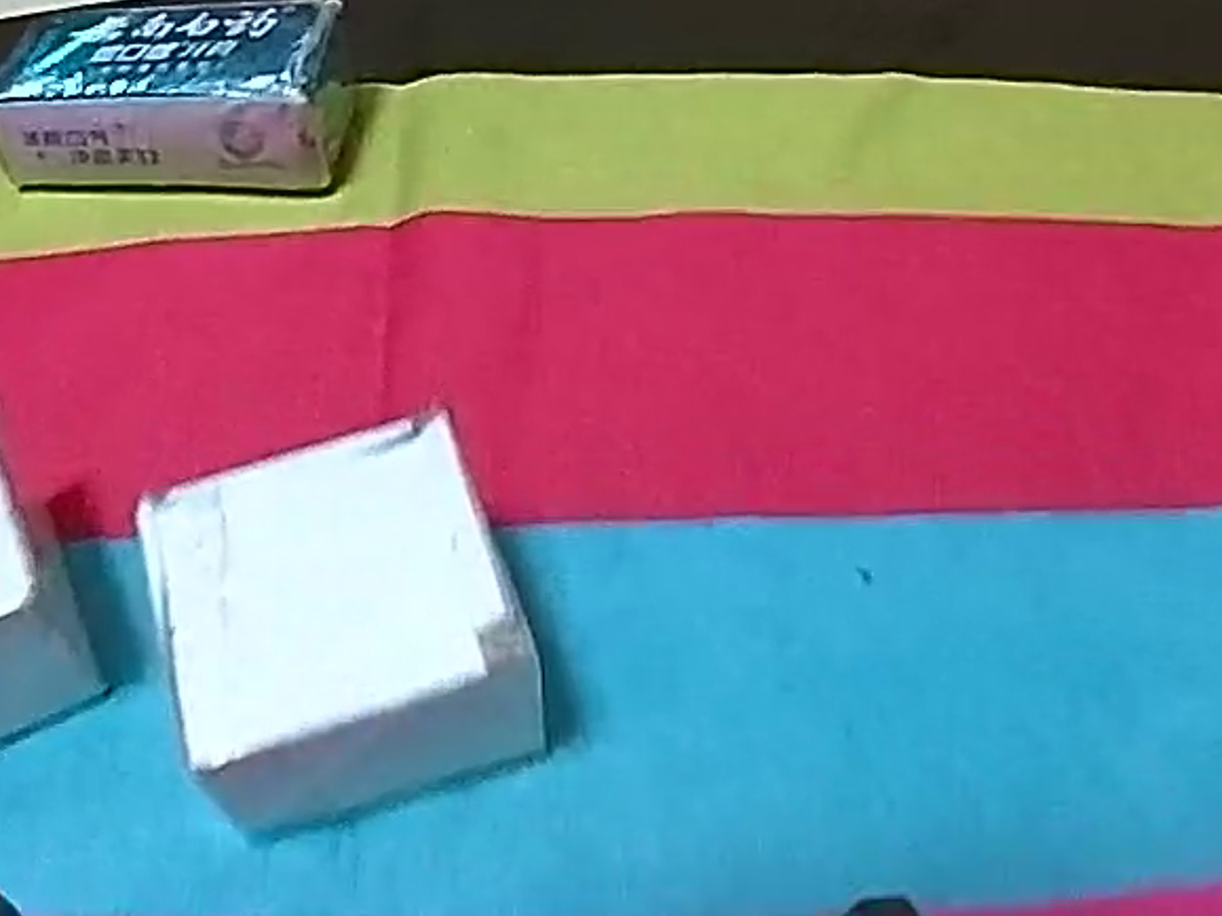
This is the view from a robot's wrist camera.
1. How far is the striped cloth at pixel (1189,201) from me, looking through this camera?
22.1 centimetres
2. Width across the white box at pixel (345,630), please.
4.3 centimetres
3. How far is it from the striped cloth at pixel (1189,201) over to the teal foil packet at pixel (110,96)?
21.3 centimetres
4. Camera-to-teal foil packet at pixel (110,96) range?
22.9 centimetres
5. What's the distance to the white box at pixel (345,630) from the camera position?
15.6 centimetres
